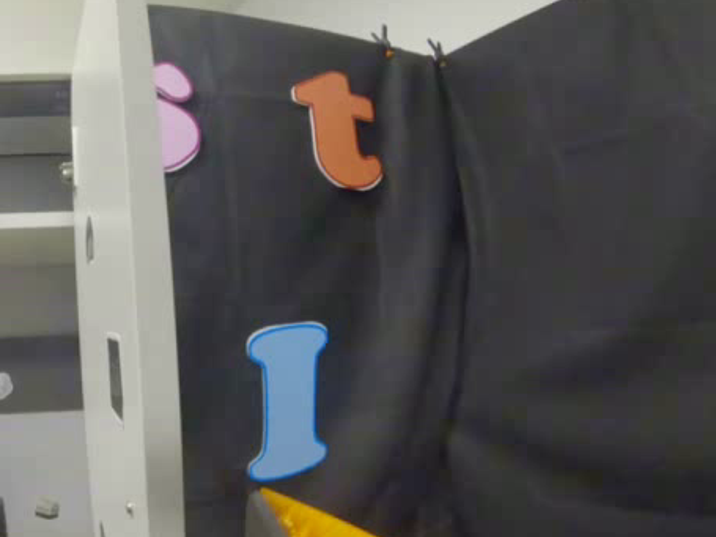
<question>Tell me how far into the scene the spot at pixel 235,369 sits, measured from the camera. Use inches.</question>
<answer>28.4 inches</answer>
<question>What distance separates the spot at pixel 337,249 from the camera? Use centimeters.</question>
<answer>84.5 centimeters</answer>
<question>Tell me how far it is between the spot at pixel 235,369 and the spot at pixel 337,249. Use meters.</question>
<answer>0.280 meters</answer>
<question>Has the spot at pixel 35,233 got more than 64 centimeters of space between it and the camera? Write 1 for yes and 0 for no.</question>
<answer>0</answer>
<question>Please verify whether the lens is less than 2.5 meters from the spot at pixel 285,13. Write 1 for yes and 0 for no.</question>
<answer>1</answer>
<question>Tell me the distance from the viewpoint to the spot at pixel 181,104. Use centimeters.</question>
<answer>74.2 centimeters</answer>
